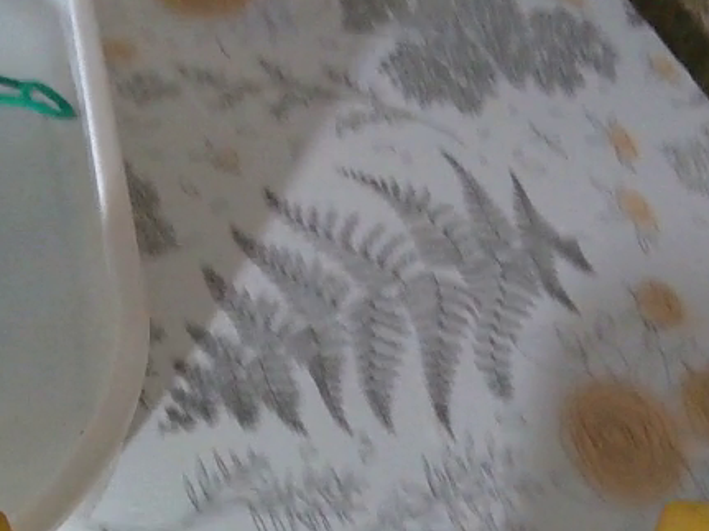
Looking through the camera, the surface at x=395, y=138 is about 24.8 cm away.
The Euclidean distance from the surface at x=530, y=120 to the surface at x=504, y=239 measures 6.5 cm.
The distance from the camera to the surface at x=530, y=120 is 27.0 cm.
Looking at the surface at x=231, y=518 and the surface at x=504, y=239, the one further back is the surface at x=504, y=239.
